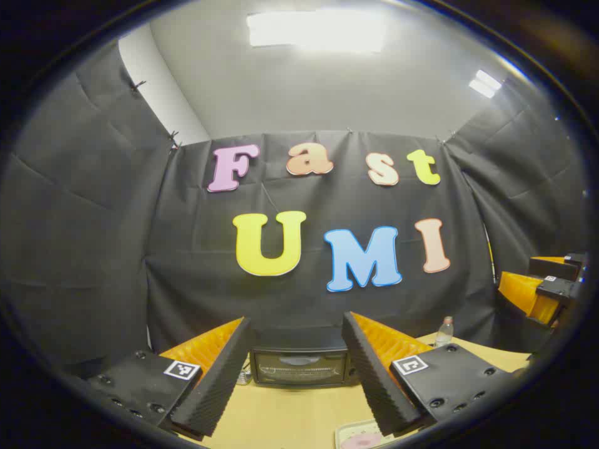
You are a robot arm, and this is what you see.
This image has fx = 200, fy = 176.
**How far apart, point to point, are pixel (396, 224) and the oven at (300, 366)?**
84.1 centimeters

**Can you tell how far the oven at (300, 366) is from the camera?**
45.3 centimeters

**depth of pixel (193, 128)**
202.5 centimeters

